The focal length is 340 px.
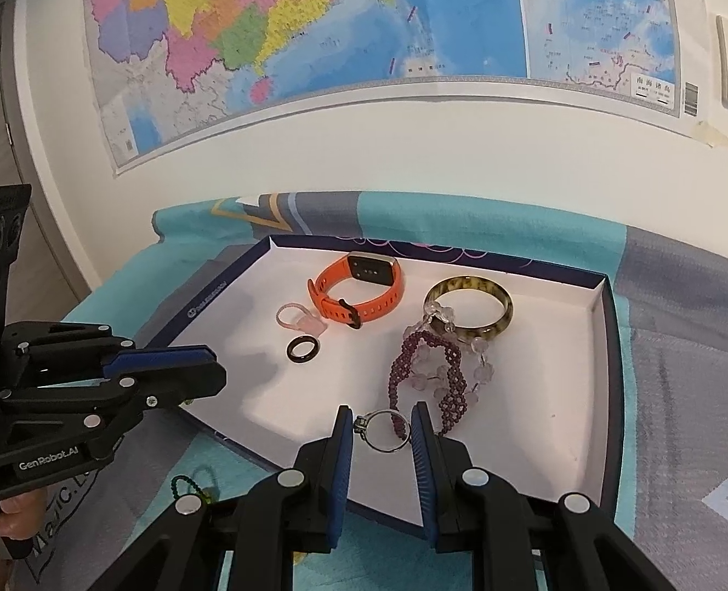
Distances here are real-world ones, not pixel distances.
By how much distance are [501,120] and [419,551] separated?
0.988ft

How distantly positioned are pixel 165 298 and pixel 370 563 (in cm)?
33.0

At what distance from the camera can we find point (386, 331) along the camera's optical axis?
0.732 feet

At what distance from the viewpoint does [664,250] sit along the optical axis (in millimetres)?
198

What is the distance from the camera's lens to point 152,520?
0.134 meters

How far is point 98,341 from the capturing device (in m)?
0.133

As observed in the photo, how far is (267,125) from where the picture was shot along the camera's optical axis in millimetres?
346

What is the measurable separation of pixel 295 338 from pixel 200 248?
11.03 inches

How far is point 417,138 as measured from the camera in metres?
0.283

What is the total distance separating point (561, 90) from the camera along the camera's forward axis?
19.6 centimetres

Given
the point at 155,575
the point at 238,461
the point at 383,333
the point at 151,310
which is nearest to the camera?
the point at 155,575

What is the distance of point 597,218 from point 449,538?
10.96 inches

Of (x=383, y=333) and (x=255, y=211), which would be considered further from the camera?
(x=255, y=211)

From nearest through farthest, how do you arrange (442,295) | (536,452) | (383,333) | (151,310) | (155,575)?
1. (155,575)
2. (536,452)
3. (383,333)
4. (442,295)
5. (151,310)

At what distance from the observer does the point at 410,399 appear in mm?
175

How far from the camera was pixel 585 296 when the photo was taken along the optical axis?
20.0 cm

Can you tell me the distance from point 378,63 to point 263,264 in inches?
8.63

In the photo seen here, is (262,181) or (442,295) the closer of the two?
(442,295)

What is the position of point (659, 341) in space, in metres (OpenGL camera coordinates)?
(0.204, -0.025, -0.165)

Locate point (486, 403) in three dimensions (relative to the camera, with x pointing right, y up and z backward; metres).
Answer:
(0.066, -0.057, -0.166)

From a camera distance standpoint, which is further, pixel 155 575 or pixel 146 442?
pixel 146 442

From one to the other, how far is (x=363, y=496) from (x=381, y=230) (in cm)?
24.9

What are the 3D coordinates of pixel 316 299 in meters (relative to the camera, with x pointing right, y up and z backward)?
(-0.034, -0.003, -0.240)
